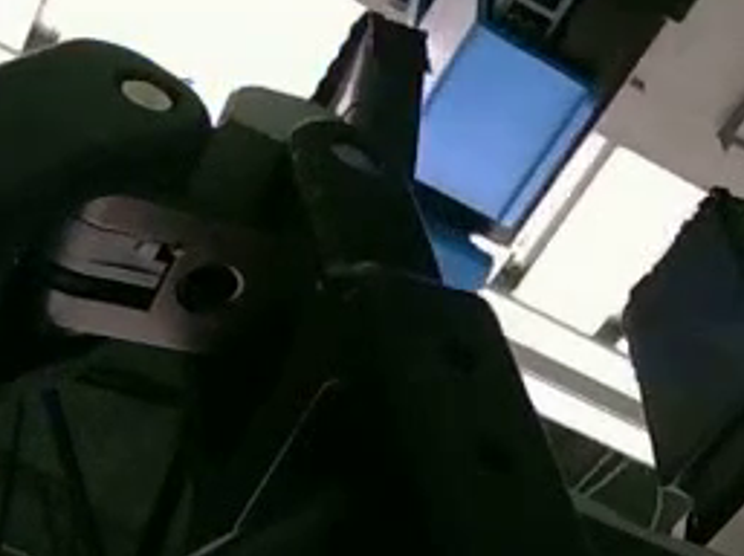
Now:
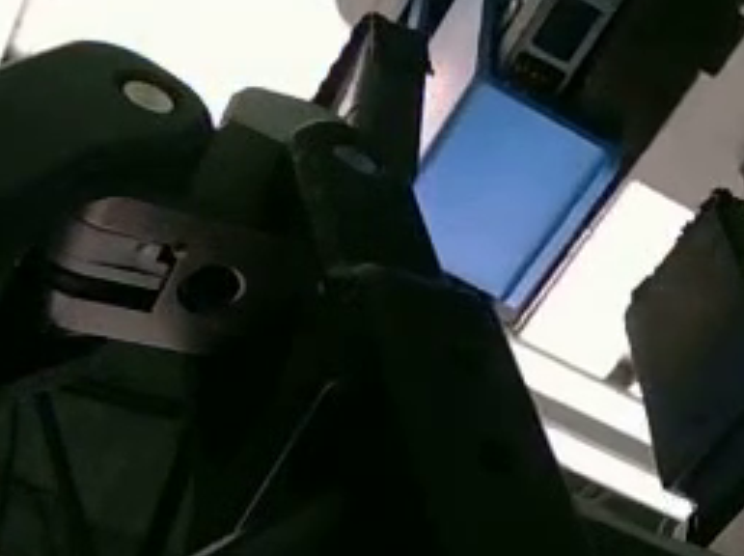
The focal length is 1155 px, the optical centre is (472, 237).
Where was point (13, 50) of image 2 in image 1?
[38, 27]
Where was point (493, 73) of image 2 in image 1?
[490, 19]
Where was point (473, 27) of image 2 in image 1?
out of view
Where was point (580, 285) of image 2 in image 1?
[570, 246]
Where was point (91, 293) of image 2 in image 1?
on the gripper
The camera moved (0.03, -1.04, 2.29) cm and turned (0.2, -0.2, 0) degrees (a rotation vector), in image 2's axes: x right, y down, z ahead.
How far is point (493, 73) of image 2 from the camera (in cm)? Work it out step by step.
In image 1: (490, 19)
Lens distortion: small
Without the rotation = (490, 19) rotated by (-0.2, 0.2, 0) degrees = (494, 23)
Disparity in y = 23 - 73 = -50 px
Pixels from centre = 23 - 237 = -214 px
Depth = (focal length * move down - pixels from centre * move ahead) / disparity = (1155 * (-1.04) - (-214) * 2.29) / (-50) = (-1201.2 - (-490.06)) / (-50) = -711.14 / (-50) = 14.2 cm
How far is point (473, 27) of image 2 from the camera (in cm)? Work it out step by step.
In image 1: out of view, so can't triangulate
Estimated depth: about 15.9 cm
